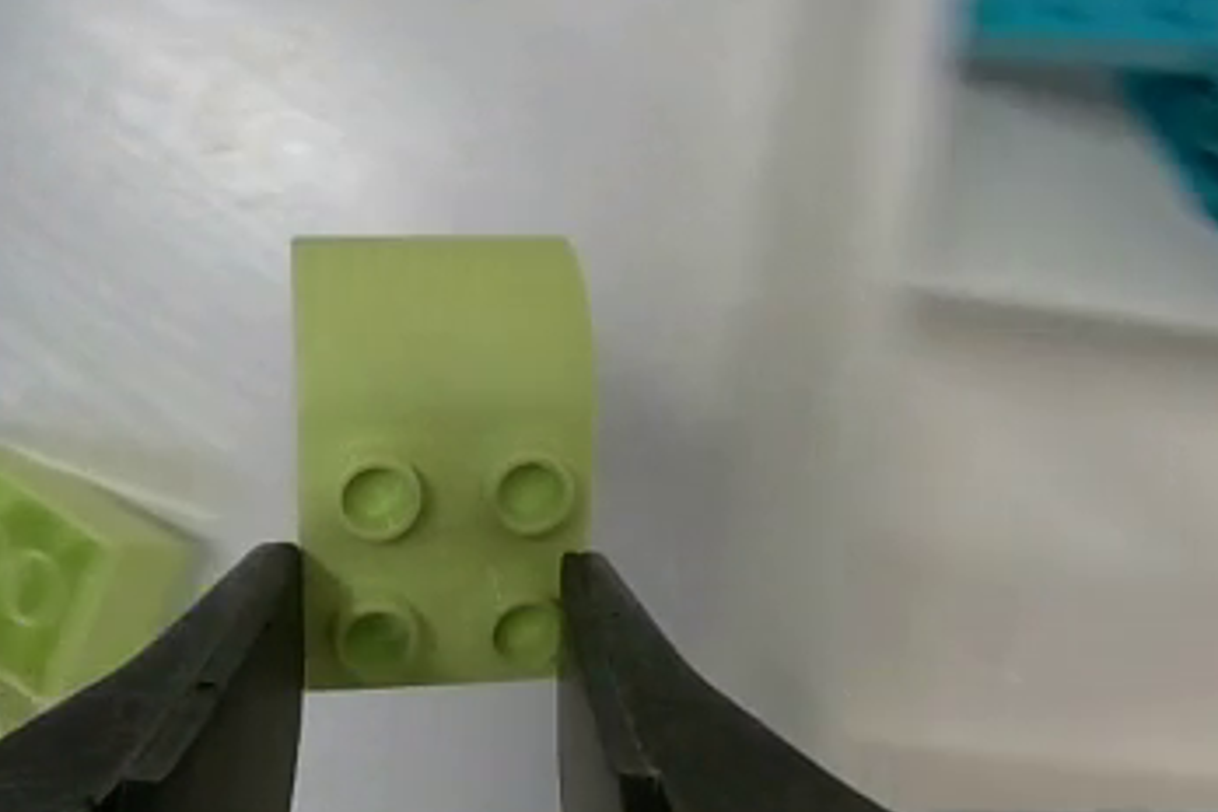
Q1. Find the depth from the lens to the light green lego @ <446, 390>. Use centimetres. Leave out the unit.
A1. 16.2

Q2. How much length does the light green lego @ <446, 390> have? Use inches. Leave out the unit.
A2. 2.1

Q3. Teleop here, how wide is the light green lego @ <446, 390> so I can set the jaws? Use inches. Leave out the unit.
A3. 1.4

